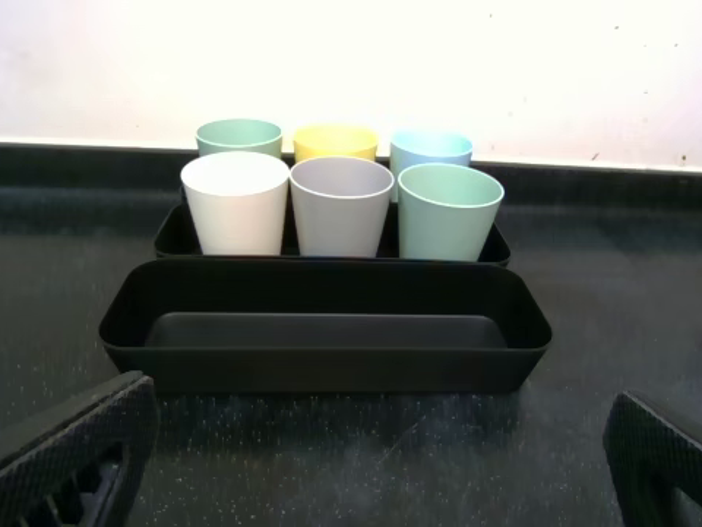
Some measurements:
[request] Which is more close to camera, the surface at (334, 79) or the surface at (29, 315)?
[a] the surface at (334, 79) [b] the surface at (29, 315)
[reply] b
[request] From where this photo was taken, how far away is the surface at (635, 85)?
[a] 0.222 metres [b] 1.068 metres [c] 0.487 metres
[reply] c
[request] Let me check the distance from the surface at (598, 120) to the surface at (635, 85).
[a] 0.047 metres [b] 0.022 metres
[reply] a
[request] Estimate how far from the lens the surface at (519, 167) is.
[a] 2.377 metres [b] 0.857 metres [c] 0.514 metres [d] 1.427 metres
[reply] c
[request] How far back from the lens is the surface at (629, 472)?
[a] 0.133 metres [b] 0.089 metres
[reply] b
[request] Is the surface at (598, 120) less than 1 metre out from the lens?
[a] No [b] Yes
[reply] b
